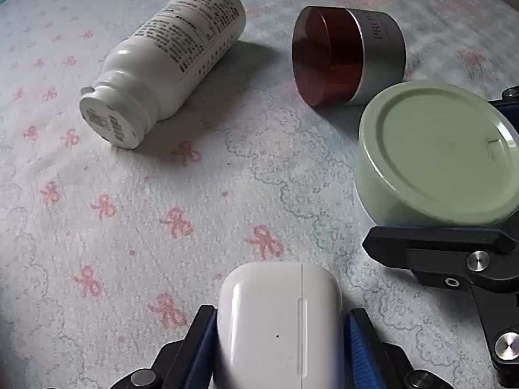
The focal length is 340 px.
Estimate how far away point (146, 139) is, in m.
0.158
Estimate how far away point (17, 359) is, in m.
0.108
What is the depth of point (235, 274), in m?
0.113
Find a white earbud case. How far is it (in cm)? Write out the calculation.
Location: (281, 345)
Endpoints: (219, 345), (344, 345)
Size in the image = 344 - 219 = 125 px
Actual size ≈ 4.0 cm
Depth = focal length · actual size / size in the image = 340 · 4.0 / 125 = 10.9 cm
